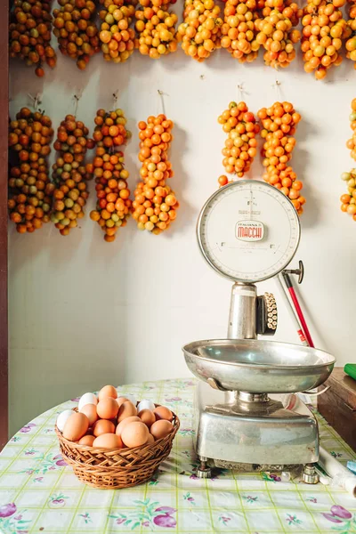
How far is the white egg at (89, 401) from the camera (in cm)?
114.1
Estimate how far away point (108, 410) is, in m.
1.049
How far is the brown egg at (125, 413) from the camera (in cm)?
107.1
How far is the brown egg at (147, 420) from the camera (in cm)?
107.6
